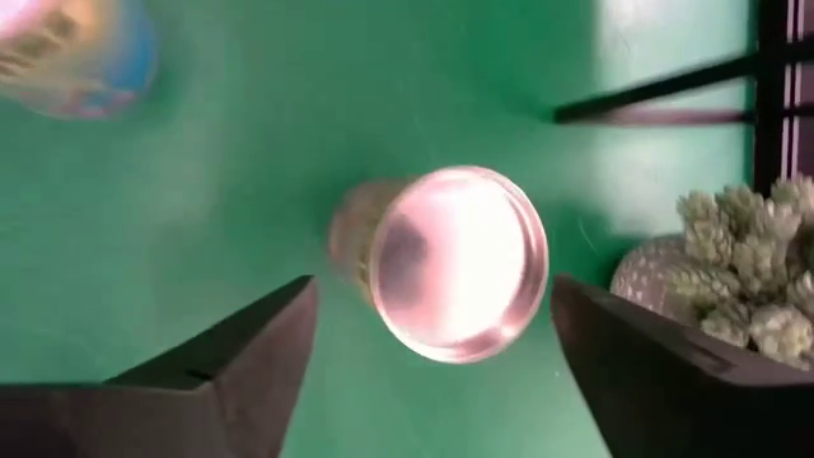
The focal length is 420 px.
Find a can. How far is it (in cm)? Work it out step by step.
Position in the image: (439, 243)
Endpoints: (377, 312), (520, 191)
Size in the image = sqrt((520 - 377)^2 + (312 - 191)^2) = 187 px
True size: about 6.8 cm
Depth = focal length * true size / size in the image = 420 * 6.8 / 187 = 15.3 cm
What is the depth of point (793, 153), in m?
0.333
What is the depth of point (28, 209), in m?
0.185
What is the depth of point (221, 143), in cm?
21.0
